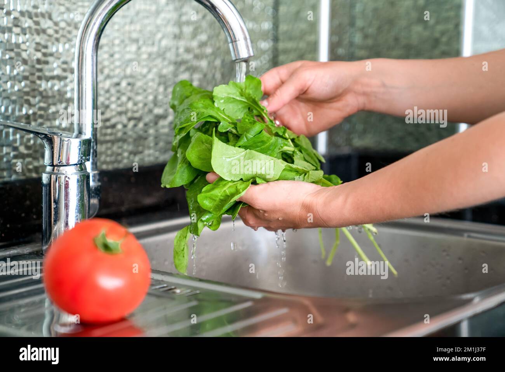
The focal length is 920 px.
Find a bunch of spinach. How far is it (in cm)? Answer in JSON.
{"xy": [232, 146], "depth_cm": 89.0}
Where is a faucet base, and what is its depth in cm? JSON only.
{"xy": [63, 199], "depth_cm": 87.4}
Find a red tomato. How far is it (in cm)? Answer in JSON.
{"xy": [97, 271], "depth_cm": 73.2}
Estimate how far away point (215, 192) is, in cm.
86.3
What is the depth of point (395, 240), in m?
1.210
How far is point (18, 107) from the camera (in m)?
1.028
